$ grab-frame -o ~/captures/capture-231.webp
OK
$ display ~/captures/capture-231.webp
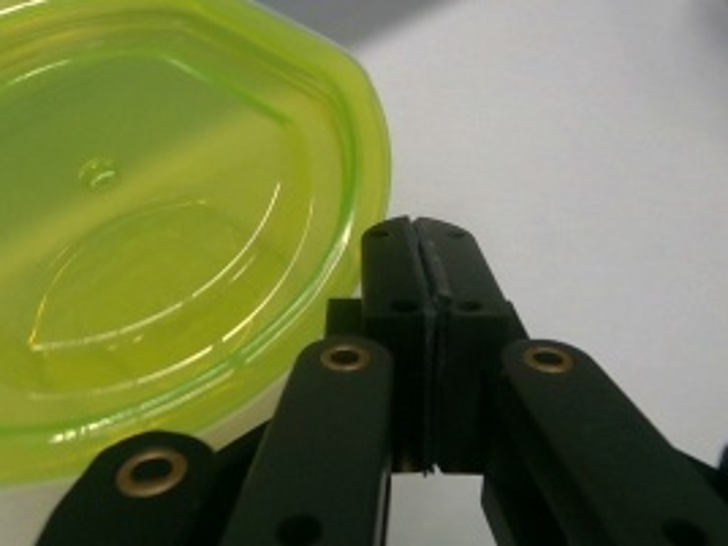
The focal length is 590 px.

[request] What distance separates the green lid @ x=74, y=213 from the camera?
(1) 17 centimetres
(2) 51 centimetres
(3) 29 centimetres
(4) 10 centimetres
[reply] (1) 17 centimetres
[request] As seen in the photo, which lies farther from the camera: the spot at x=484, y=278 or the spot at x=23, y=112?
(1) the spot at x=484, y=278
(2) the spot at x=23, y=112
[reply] (2) the spot at x=23, y=112
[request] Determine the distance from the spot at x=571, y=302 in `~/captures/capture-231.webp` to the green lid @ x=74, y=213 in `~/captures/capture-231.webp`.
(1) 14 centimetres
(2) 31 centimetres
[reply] (1) 14 centimetres
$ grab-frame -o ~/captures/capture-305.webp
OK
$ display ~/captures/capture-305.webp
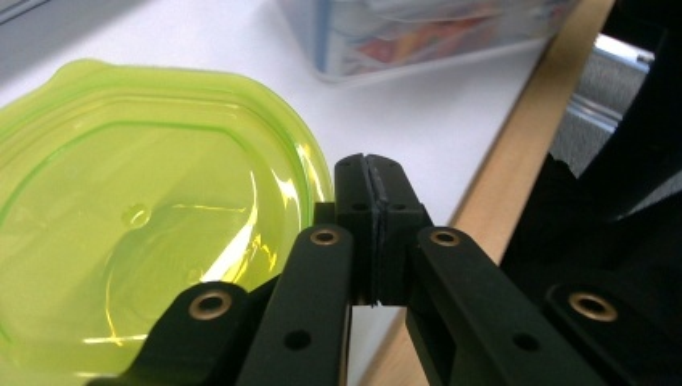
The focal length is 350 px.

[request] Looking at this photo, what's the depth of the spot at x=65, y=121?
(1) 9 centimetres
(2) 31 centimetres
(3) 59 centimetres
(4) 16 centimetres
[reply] (4) 16 centimetres
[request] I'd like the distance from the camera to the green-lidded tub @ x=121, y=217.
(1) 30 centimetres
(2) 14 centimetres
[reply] (2) 14 centimetres
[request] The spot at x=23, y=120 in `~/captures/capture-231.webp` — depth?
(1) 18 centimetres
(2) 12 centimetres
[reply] (1) 18 centimetres
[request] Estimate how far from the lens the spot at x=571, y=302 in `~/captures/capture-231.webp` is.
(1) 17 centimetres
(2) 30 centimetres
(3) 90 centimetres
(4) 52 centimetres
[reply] (1) 17 centimetres
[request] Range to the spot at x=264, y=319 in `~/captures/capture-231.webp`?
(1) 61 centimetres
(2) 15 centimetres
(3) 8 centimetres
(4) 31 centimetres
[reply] (2) 15 centimetres
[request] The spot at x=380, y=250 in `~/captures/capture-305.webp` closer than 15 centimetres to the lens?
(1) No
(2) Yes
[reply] (2) Yes
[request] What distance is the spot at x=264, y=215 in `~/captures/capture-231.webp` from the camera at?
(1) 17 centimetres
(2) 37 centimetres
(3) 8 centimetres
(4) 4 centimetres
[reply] (1) 17 centimetres
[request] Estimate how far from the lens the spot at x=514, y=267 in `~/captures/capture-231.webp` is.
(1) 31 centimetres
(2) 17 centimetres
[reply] (2) 17 centimetres
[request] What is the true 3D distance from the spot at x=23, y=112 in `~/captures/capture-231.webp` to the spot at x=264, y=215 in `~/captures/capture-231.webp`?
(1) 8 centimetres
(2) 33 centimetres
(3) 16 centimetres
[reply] (1) 8 centimetres
